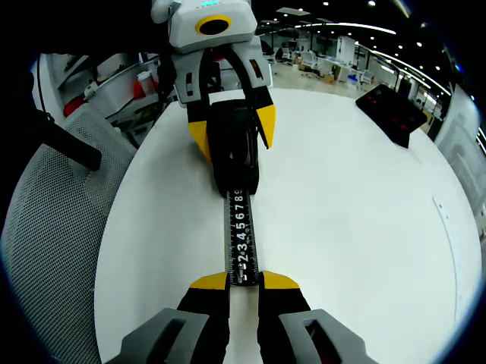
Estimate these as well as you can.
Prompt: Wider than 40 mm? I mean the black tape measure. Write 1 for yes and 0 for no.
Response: 0

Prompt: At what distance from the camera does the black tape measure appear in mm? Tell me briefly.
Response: 127 mm from the camera.

